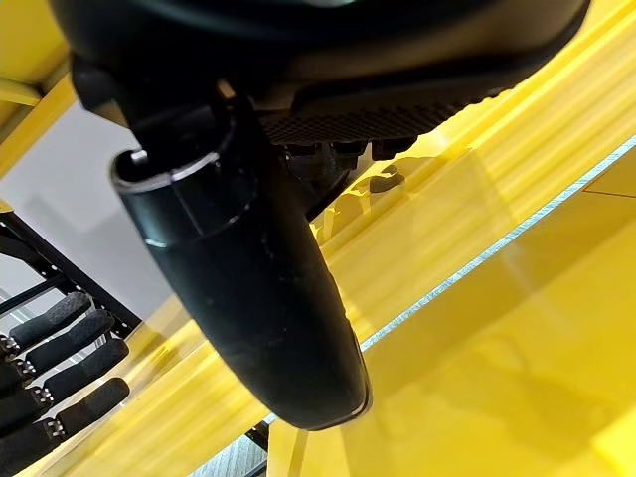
**Question:** Is the camera more than 260 mm away from point (221, 411)?
Options: Yes | No
**Answer:** No

**Question:** Distance of point (11, 426) from the lens?
Options: 49 mm | 170 mm | 91 mm
**Answer:** 170 mm

**Question:** Camera distance of point (288, 238)?
Options: 60 mm | 13 mm | 27 mm
**Answer:** 60 mm

**Question:** Estimate the distance between the camera and point (569, 131).
Options: 126 mm | 66 mm
**Answer:** 126 mm

**Question:** Pick the farther one: point (435, 197) or point (255, 345).
Options: point (435, 197) | point (255, 345)
**Answer:** point (435, 197)

